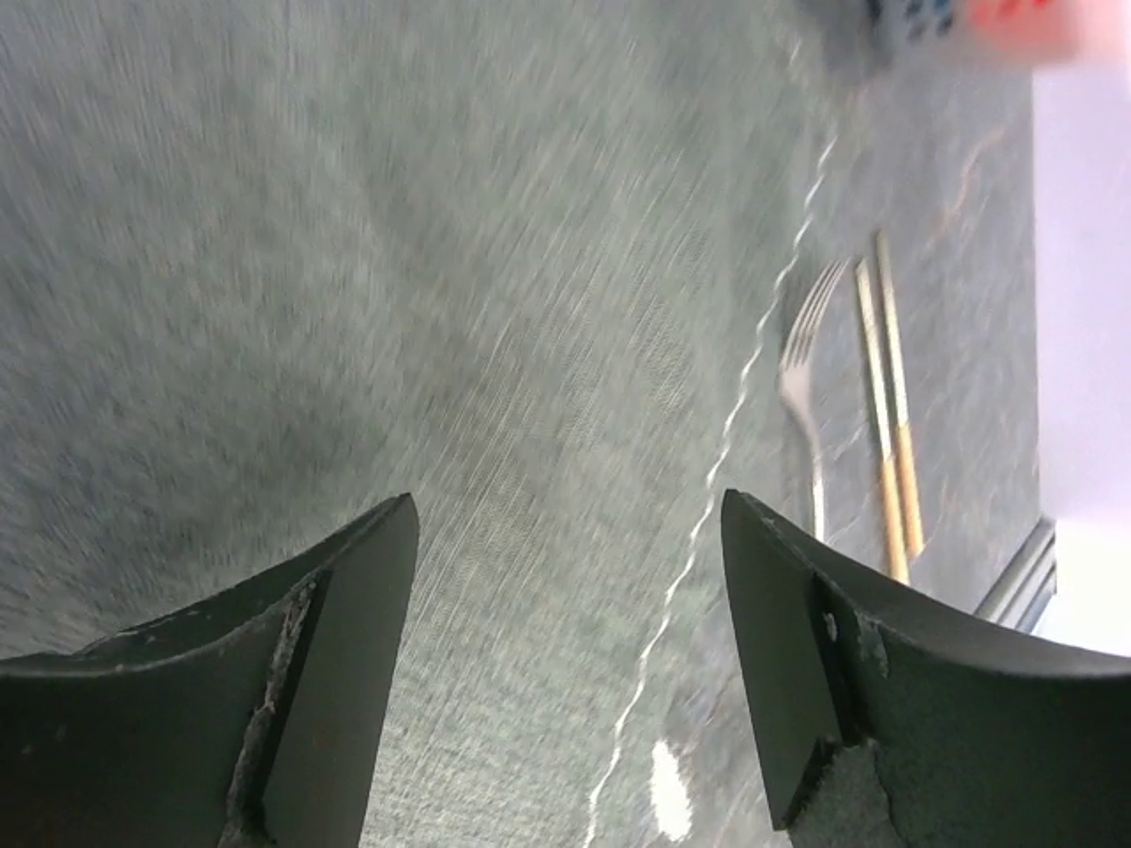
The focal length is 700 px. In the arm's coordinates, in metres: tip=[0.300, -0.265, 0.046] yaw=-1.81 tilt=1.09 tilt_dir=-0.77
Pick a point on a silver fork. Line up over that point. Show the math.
Silver fork: at (796, 366)
Spot straight below the gripper: (455, 498)
Offset right in the picture ≈ 0.176 m
Offset up in the picture ≈ 0.044 m
Picture right, in the arm's axes = (cos(yaw), sin(yaw)) = (cos(-1.81), sin(-1.81)) = (-0.237, -0.972)
Picture up, in the arm's axes = (-sin(yaw), cos(yaw)) = (0.972, -0.237)
Move = offset right · picture right + offset up · picture up = 0.176 · (-0.237, -0.972) + 0.044 · (0.972, -0.237) = (0.001, -0.181) m
Target = tip + move = (0.300, -0.265) + (0.001, -0.181) = (0.301, -0.446) m
Length of the move = √(0.001² + (-0.181)²) = 0.181 m
Already lined up (within 0.02 m)? 0.181 ≥ 0.02, so no
